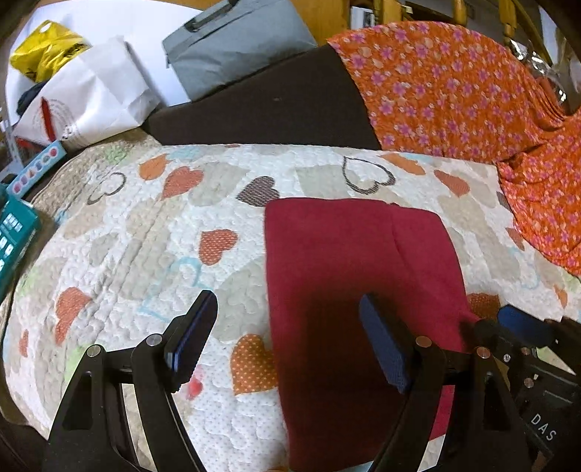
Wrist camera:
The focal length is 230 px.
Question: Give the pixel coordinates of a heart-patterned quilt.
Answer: (149,233)

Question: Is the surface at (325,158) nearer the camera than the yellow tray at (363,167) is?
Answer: Can't see any yellow tray

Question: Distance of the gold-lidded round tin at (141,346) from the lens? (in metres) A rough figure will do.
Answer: Not in the image

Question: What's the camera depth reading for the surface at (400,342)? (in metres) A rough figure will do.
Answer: 0.07

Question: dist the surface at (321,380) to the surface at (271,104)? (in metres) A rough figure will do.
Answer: 0.54

